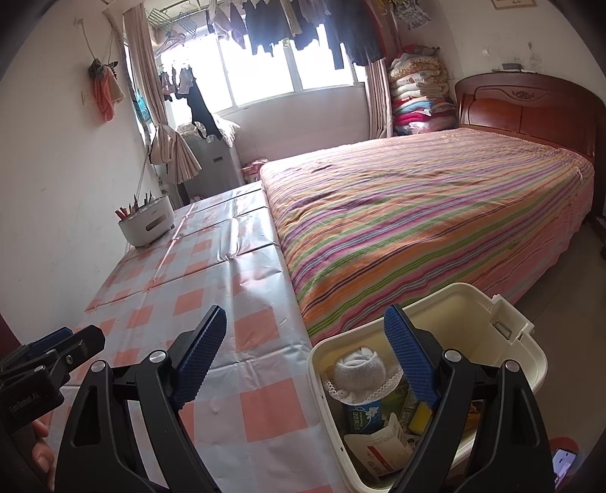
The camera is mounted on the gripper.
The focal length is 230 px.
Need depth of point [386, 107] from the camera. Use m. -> Roughly 2.308 metres.
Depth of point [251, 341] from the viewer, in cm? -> Depth: 25.6 centimetres.
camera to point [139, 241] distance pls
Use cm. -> Around 65.6 centimetres.
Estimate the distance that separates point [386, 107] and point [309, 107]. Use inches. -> Approximately 36.6 inches.
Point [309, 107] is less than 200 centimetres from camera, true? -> No
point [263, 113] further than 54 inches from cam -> Yes
